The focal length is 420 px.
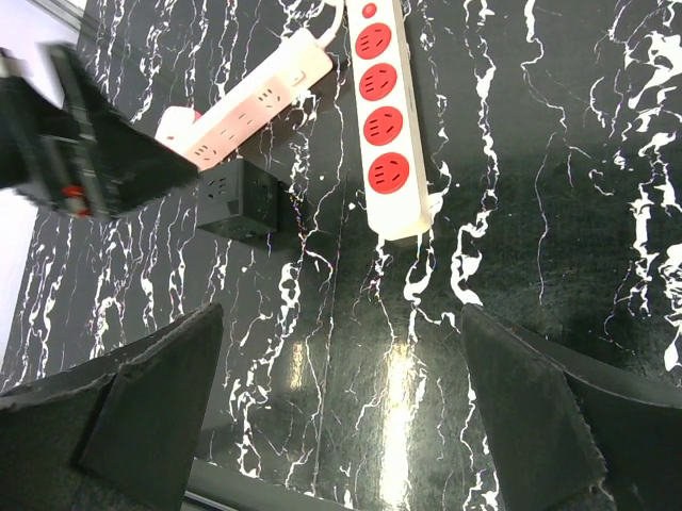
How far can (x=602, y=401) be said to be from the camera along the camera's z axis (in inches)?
2.70

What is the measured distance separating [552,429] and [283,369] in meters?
0.331

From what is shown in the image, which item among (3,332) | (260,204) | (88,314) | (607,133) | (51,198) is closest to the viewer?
(51,198)

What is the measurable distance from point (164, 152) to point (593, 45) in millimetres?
330

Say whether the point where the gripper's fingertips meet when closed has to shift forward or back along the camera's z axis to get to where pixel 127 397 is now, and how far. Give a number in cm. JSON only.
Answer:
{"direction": "back", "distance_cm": 6.4}

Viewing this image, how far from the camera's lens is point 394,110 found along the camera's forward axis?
354mm

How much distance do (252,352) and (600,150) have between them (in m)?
0.346

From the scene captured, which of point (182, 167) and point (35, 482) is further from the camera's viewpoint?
point (182, 167)

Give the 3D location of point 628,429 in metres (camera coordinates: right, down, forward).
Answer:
(0.043, 0.026, 0.062)

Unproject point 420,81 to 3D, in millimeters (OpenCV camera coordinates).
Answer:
(70, -165, 384)

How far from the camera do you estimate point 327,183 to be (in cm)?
41.2

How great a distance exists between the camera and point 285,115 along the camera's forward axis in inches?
18.06

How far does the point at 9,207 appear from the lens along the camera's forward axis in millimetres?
696

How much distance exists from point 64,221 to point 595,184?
705mm

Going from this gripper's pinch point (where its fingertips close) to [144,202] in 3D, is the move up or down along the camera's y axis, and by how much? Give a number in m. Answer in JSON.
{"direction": "up", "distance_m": 0.059}

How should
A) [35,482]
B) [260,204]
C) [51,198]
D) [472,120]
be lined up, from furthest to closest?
[260,204]
[472,120]
[51,198]
[35,482]

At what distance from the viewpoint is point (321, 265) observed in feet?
1.299

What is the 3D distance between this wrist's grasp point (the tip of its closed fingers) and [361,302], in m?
0.220

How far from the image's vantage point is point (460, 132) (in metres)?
0.354

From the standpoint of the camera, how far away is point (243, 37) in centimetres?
52.2

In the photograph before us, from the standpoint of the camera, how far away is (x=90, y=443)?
0.239 feet

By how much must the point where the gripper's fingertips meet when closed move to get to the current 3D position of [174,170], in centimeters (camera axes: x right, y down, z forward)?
(-12.1, -8.4, 15.0)

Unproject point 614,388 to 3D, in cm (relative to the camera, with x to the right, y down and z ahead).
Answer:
(4.9, 2.3, 7.6)

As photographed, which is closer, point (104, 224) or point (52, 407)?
point (52, 407)

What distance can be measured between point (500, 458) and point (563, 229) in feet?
0.764

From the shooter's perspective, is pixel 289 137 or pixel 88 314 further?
pixel 88 314

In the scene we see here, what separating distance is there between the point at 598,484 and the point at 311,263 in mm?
341
